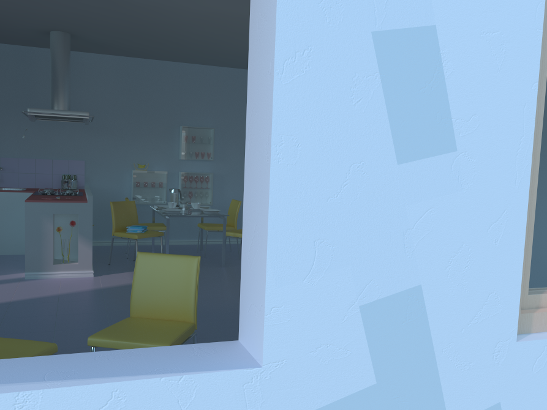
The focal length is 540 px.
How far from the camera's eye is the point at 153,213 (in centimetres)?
697

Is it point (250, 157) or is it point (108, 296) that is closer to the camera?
point (250, 157)

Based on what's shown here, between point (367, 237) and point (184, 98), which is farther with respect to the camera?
point (184, 98)

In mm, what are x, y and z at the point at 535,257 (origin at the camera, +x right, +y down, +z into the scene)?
(2235, 448, 4595)

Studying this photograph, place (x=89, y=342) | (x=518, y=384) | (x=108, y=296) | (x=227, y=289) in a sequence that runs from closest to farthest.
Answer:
(x=518, y=384)
(x=89, y=342)
(x=108, y=296)
(x=227, y=289)

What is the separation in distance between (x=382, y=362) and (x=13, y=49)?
267 inches

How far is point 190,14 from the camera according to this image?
4983 mm

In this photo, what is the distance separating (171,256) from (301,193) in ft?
5.56

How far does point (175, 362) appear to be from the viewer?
1.27 m

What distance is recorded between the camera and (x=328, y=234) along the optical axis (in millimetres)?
1288

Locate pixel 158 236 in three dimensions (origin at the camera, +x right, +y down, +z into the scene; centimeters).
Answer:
(-128, 35, 605)

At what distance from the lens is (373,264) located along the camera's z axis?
134cm

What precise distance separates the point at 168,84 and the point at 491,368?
6.58 meters

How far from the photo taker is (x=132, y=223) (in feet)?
20.2

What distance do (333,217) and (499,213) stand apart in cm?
50

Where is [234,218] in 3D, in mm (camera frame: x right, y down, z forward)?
(-494, 175, 6867)

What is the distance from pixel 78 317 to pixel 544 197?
3.86 m

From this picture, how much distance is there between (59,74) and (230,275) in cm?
284

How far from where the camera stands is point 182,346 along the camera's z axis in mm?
1387

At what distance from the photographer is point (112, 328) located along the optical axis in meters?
2.56

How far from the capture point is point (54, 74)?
19.4ft

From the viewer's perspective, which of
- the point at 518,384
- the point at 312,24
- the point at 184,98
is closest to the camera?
the point at 312,24

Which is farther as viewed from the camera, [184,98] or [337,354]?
[184,98]
